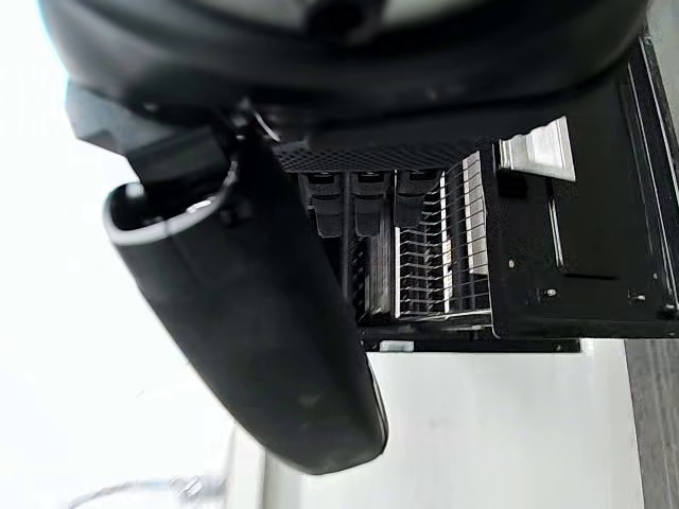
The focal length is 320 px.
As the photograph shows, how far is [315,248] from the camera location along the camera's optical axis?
6.3 cm

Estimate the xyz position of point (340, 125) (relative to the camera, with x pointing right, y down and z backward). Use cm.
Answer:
(-0.1, -2.2, -5.3)

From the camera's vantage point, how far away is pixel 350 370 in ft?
0.237

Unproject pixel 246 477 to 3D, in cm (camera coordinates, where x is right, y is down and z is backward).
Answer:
(-12.0, 27.2, -40.6)

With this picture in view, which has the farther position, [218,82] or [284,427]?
[284,427]

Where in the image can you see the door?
(573,244)

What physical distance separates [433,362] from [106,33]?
1.899ft

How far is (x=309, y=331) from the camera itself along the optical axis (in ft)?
0.199

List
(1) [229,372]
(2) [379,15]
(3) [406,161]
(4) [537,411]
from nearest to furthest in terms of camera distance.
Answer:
(2) [379,15], (1) [229,372], (3) [406,161], (4) [537,411]

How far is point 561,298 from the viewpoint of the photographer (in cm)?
30.1

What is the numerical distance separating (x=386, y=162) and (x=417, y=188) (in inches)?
2.30

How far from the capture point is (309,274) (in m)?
0.060

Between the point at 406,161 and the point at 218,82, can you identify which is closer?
the point at 218,82

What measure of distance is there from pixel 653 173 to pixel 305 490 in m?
0.587

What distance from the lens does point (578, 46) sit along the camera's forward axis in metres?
0.043

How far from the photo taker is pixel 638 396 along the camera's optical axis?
2.207ft

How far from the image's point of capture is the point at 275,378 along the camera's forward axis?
62 mm

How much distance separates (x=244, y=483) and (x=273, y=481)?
0.138 feet
